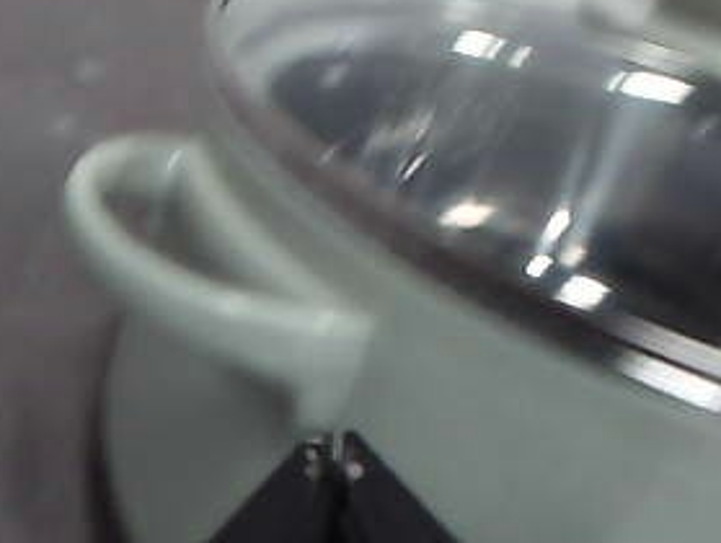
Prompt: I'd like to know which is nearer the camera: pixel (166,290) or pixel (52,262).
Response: pixel (166,290)

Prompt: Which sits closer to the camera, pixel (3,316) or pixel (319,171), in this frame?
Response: pixel (319,171)

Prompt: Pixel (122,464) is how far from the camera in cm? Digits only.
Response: 29.9

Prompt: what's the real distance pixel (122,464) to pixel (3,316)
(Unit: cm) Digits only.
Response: 11.6

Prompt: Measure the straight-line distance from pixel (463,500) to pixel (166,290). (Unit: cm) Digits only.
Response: 6.6

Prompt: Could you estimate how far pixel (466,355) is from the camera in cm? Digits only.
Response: 20.6

